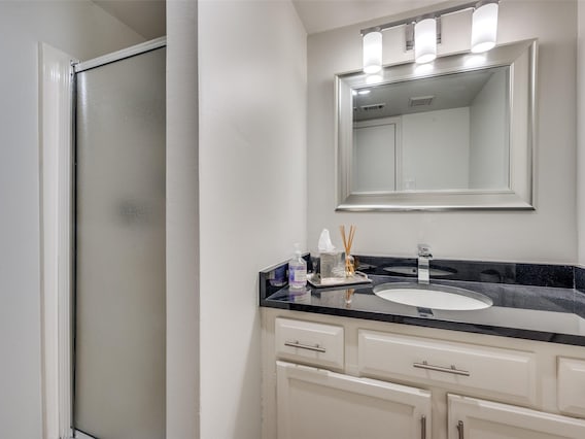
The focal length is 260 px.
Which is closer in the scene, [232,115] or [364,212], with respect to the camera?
[232,115]

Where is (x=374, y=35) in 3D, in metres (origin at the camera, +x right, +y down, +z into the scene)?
(0.40, -0.88, 1.25)

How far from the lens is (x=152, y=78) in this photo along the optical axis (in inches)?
37.8

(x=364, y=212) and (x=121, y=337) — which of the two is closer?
(x=121, y=337)

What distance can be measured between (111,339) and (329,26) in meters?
1.77

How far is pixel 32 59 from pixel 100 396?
4.40 ft

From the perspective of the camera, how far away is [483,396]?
72cm

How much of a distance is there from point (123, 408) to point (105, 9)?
1.76m

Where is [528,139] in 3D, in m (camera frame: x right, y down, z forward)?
(1.00, -0.34, 1.08)

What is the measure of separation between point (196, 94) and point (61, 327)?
109cm

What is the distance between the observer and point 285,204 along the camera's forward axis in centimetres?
121

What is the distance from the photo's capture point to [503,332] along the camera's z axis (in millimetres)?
688

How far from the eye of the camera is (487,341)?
2.34 ft

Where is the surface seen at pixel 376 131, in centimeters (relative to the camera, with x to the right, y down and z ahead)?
(43, -45, 134)

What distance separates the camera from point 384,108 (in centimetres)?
132

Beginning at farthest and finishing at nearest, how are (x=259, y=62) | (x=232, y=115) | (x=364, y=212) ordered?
1. (x=364, y=212)
2. (x=259, y=62)
3. (x=232, y=115)

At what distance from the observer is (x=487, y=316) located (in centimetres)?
76

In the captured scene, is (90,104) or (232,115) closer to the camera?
(232,115)

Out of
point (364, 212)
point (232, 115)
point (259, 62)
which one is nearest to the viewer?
point (232, 115)

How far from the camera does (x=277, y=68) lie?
3.71ft

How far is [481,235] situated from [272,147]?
3.32 feet

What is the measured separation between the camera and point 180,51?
2.33 ft

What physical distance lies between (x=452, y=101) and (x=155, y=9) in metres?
1.46
